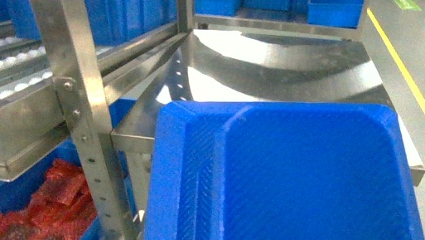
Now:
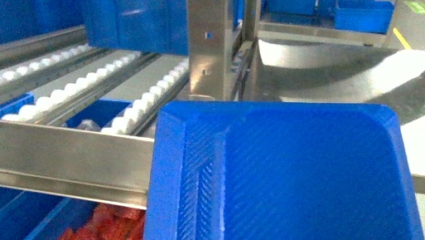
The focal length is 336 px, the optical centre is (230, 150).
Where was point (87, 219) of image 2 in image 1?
[23, 205]
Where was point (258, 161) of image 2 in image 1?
moved
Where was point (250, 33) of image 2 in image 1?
[184, 25]
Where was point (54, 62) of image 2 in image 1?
out of view
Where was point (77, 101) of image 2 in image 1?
out of view
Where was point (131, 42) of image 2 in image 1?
hidden
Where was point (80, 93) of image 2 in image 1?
out of view
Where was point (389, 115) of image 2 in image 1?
on the gripper
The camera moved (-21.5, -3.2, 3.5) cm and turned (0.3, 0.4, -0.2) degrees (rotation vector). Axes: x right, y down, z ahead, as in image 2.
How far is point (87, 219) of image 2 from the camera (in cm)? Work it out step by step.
Same point in image 1: (23, 205)
Lens distortion: small
With the camera's turn undone = (23, 205) rotated by (-0.3, -0.4, 0.2) degrees = (19, 206)
Shift in x = 19 - 87 = -68 px
Pixels from centre = 19 - 230 = -211 px
Depth = (focal length * move right - pixels from centre * move ahead) / shift = (336 * (-21.5) - (-211) * 3.5) / (-68) = (-7224 - (-738.5)) / (-68) = -6485.5 / (-68) = 95.4 cm
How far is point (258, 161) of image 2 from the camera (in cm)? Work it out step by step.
Same point in image 1: it moved, so can't triangulate
Depth by eye ~ 6.8 cm
